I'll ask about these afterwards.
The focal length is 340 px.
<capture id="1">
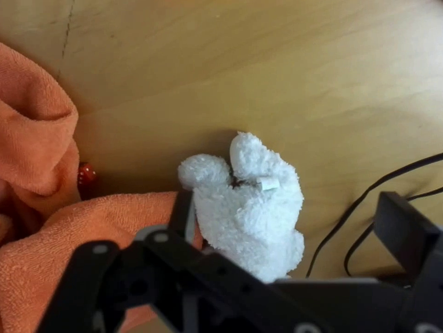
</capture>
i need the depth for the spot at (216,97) Looks like 0.294 meters.
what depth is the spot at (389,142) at About 0.306 meters.
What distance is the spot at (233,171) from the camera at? Around 0.299 meters.
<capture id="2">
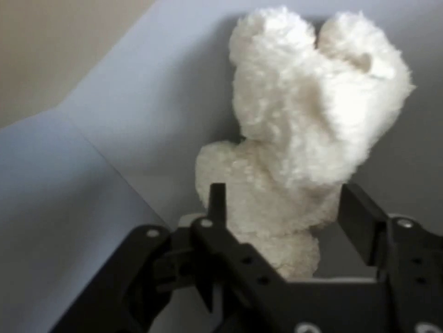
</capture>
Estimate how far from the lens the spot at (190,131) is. Depth: 0.251 meters.
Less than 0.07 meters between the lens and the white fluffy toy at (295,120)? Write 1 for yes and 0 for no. 0
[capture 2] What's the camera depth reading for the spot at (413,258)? Depth: 0.096 meters.
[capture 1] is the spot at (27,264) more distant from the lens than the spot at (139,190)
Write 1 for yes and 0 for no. 0
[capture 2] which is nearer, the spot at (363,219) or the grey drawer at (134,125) Looks like the spot at (363,219).
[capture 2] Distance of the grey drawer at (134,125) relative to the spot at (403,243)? About 0.202 meters, straight-line.
